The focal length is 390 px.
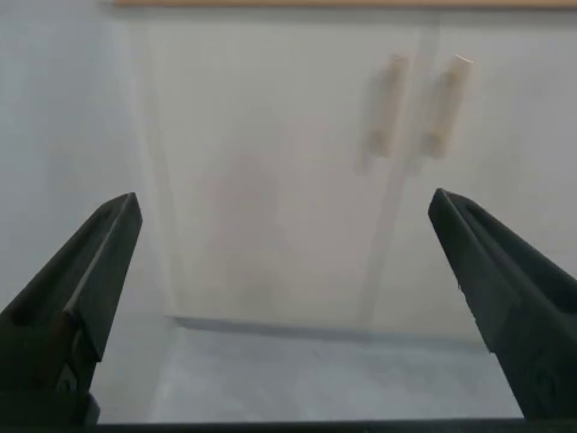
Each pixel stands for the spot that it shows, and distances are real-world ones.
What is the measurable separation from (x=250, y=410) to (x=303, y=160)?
22.47 inches

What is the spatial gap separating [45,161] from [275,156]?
1.072 ft

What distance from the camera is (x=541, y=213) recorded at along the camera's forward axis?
689mm

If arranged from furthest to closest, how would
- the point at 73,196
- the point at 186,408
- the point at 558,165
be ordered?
the point at 186,408 > the point at 558,165 > the point at 73,196

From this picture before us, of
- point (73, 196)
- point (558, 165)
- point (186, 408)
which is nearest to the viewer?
point (73, 196)

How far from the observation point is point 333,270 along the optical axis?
30.75 inches

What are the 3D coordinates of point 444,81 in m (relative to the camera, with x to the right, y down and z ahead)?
(0.211, -0.184, 0.551)

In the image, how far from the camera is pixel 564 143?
0.61 meters

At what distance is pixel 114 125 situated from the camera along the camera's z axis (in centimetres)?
56.8

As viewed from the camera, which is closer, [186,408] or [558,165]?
[558,165]

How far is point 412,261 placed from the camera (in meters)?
0.76

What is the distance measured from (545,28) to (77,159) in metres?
0.62

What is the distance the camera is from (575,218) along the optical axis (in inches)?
27.27

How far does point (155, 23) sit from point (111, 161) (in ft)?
0.67

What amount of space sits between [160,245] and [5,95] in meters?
0.41

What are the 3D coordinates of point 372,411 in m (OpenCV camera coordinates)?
(0.183, 0.433, 0.873)

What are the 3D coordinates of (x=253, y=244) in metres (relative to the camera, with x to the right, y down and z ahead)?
(-0.069, 0.054, 0.743)

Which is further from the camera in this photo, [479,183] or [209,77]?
[479,183]

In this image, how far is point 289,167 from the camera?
0.64 meters

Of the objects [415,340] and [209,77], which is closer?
[209,77]

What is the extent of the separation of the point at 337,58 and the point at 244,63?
126mm

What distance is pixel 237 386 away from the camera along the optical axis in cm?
89.1

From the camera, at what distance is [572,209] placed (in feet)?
2.24
